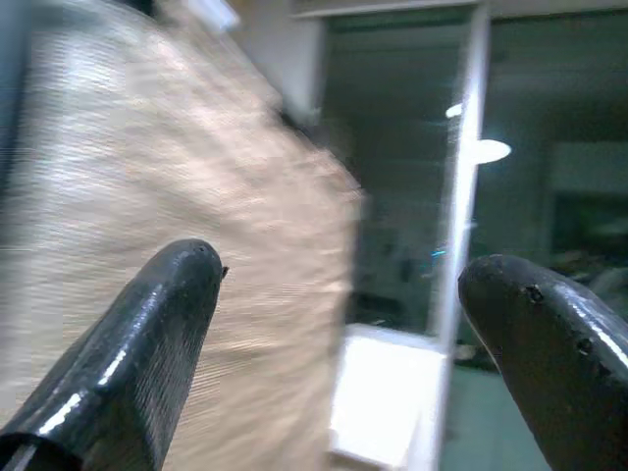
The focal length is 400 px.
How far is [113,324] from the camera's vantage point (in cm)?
6.2

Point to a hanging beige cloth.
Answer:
[117,177]

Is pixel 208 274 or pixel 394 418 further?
pixel 394 418

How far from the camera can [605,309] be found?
0.066 meters

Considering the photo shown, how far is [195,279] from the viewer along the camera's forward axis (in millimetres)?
83

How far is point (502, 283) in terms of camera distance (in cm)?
8.1

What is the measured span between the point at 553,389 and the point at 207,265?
0.072 meters

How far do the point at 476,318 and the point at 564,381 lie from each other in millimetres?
26

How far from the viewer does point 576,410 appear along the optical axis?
0.064 metres

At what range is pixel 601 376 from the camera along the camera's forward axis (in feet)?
0.197

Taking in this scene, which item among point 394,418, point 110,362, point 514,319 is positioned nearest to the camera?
point 110,362

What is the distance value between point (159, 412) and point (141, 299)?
0.018 m

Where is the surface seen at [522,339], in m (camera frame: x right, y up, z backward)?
(0.041, -0.020, -0.076)

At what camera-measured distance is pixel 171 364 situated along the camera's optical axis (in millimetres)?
68

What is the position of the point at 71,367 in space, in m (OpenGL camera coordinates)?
(-0.033, -0.019, -0.056)

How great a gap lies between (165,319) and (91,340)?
0.011m

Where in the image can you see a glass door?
(412, 197)

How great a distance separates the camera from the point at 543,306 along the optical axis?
70 millimetres

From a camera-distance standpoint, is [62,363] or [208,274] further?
[208,274]
